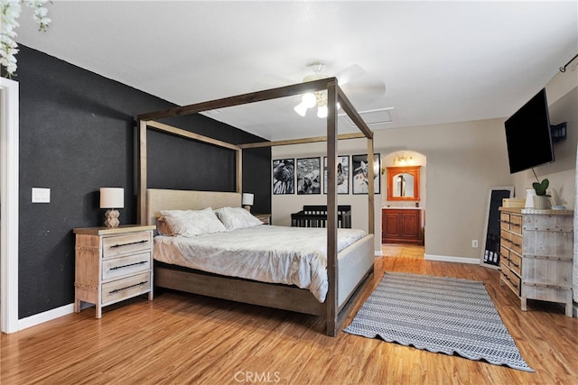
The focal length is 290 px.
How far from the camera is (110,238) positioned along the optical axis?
2676 millimetres

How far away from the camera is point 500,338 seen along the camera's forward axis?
221 cm

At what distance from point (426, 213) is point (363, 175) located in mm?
1351

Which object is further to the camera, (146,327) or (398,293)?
(398,293)

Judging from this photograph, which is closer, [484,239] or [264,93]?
[264,93]

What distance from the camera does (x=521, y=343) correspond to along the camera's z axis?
215 centimetres

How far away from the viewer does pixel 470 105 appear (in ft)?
13.3

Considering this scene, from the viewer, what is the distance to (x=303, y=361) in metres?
1.93

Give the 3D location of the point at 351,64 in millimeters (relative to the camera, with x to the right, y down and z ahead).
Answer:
(605, -1237, 2785)

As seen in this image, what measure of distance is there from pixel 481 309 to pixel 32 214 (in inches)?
165

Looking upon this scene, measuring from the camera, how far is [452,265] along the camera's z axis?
15.6 ft

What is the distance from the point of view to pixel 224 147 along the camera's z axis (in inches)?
195

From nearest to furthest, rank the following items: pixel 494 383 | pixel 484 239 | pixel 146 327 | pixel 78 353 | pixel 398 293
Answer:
pixel 494 383 → pixel 78 353 → pixel 146 327 → pixel 398 293 → pixel 484 239

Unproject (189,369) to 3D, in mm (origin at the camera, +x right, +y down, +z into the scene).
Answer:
(-636, 1128, 1841)

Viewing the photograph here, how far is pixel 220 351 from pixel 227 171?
135 inches

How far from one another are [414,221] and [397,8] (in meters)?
5.72

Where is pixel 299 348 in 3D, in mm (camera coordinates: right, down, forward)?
(75, 1133, 2094)

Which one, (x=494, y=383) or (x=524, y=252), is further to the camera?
(x=524, y=252)

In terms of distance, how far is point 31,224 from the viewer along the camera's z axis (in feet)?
8.13

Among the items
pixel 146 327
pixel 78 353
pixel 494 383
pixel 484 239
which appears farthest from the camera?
pixel 484 239

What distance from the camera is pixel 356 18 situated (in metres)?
2.09

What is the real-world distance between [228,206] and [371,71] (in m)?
3.00

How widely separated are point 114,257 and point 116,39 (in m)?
1.91
